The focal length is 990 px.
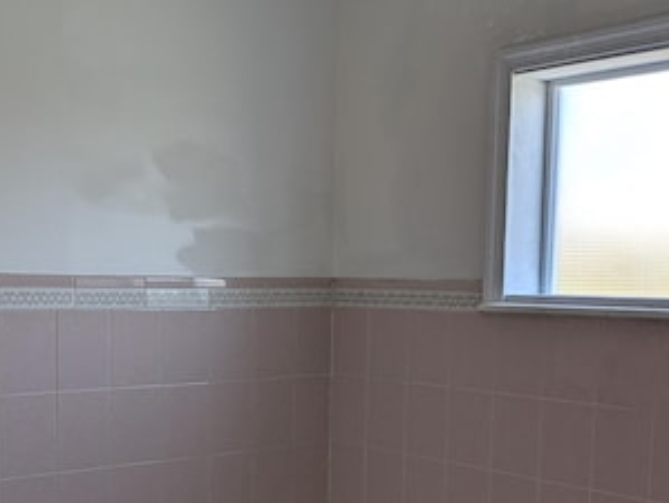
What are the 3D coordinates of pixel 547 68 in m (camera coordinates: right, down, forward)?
(0.47, -0.40, 2.27)

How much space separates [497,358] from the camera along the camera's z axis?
2.30 meters

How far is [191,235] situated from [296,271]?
341mm

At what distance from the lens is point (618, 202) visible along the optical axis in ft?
7.26

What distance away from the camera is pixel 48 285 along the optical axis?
2166 mm

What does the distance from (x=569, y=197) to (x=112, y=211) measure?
1049 mm

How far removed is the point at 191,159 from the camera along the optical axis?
243cm

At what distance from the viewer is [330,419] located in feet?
8.84

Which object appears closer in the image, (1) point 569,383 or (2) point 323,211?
(1) point 569,383

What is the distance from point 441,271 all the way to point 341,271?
0.35 metres

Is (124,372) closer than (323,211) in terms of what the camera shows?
Yes

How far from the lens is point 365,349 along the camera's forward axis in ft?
8.60

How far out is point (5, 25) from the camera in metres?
2.12

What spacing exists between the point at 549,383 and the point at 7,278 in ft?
3.96

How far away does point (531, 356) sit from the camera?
7.35ft

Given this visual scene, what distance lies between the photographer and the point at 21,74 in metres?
2.14

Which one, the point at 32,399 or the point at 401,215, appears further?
the point at 401,215

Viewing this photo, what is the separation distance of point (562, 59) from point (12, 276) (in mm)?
1280

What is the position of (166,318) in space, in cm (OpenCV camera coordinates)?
(-41, 16, 236)

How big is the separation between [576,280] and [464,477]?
0.54 metres

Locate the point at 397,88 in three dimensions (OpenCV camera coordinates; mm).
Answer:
(156, -410, 2577)
